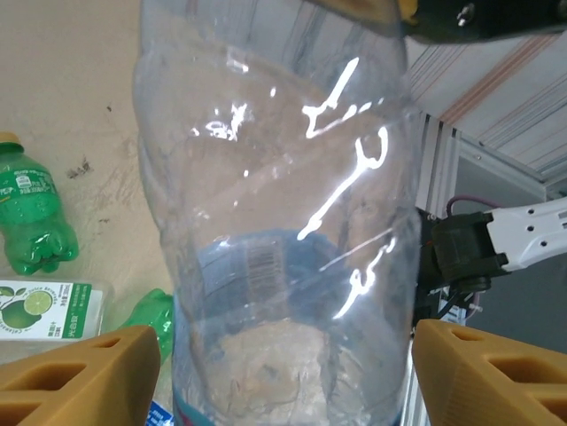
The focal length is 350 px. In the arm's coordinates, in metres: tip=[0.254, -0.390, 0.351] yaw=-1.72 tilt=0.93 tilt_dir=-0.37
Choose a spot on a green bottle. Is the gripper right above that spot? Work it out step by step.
Green bottle: pixel (40, 240)
Where the gripper would land: (197, 364)
Offset right in the image ≈ -0.168 m
Offset up in the image ≈ 0.106 m
Image right, in the arm's axes = (cos(yaw), sin(yaw)) = (cos(-1.72), sin(-1.72)) = (-0.149, -0.989)
Image up, in the arm's axes = (-sin(yaw), cos(yaw)) = (0.989, -0.149)
Move = offset right × image right + offset up × image up = -0.168 × (-0.149, -0.989) + 0.106 × (0.989, -0.149) = (0.130, 0.150) m
New position = tip + move = (0.254, -0.390) + (0.130, 0.150) = (0.384, -0.240) m
Distance to move = √(0.130² + 0.150²) = 0.198 m
Lined up (within 0.02 m)? 0.198 ≥ 0.02, so no
